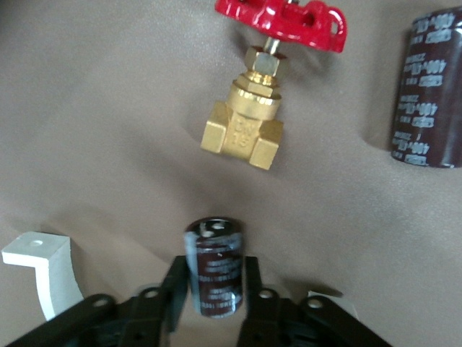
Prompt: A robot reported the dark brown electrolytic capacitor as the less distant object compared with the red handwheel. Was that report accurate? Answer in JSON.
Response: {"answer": "no"}

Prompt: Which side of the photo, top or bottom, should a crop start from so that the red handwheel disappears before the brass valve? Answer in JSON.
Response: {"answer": "top"}

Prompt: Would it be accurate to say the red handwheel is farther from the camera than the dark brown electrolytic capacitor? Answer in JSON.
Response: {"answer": "no"}

